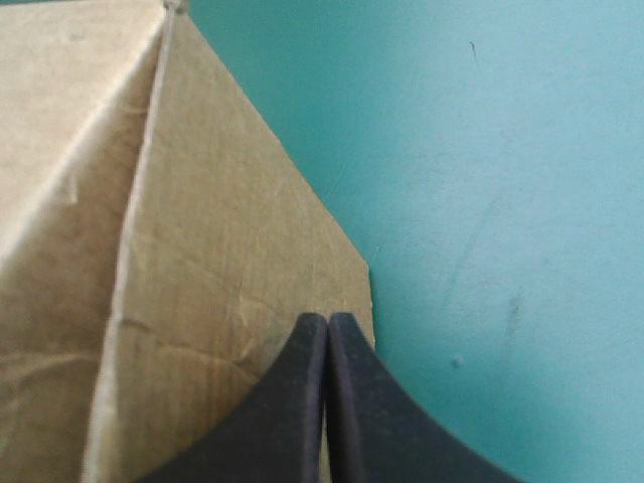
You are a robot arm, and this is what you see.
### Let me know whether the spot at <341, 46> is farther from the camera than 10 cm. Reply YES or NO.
YES

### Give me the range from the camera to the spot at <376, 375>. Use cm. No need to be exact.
9 cm

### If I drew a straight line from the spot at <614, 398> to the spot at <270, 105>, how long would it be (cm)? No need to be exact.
24 cm

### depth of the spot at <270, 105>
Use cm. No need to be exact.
31 cm

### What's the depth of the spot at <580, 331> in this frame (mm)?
224 mm

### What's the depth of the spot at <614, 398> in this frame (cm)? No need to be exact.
21 cm

